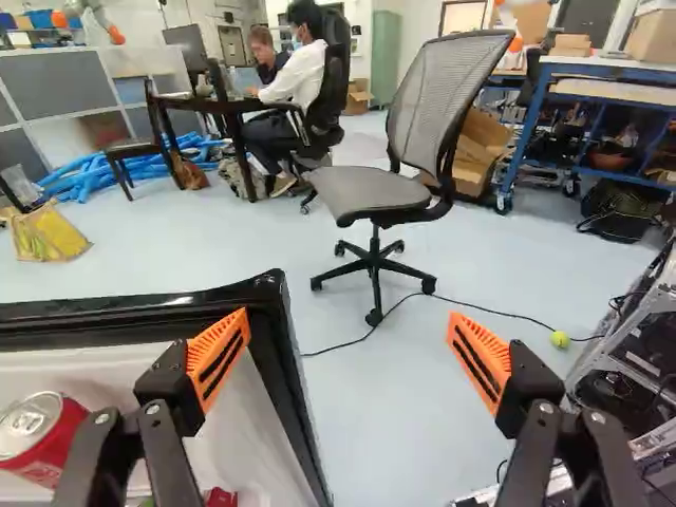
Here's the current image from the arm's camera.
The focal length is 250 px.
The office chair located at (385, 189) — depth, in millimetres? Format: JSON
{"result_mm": 998}

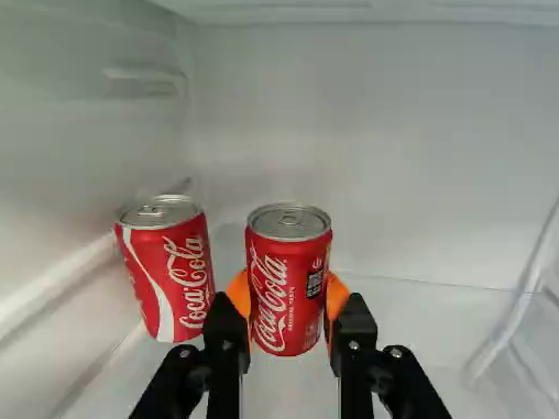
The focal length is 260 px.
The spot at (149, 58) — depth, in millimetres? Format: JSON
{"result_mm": 219}

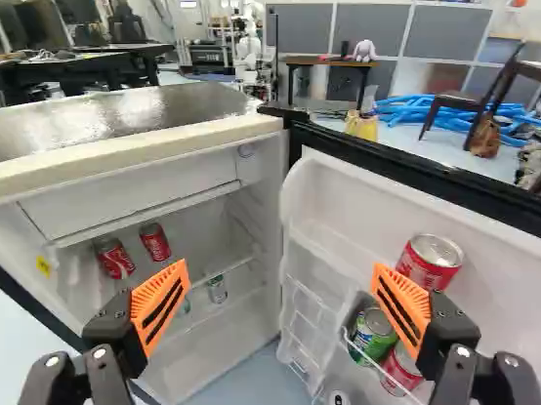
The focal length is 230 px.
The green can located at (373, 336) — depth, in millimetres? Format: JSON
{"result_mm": 360}

